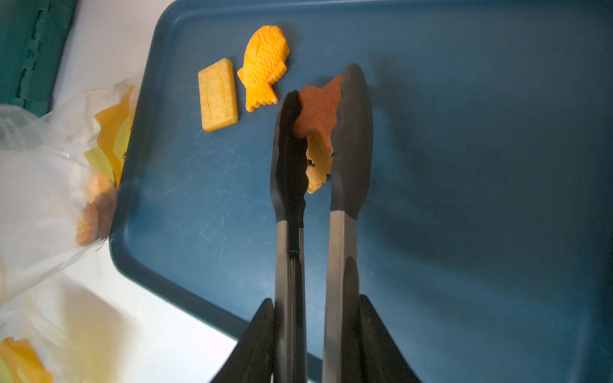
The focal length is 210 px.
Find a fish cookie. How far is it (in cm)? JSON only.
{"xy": [267, 51], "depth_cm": 17.0}
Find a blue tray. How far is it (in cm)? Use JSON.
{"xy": [486, 220], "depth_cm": 13.1}
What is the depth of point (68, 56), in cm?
29.1
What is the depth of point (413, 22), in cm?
15.5
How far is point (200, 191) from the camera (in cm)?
19.9
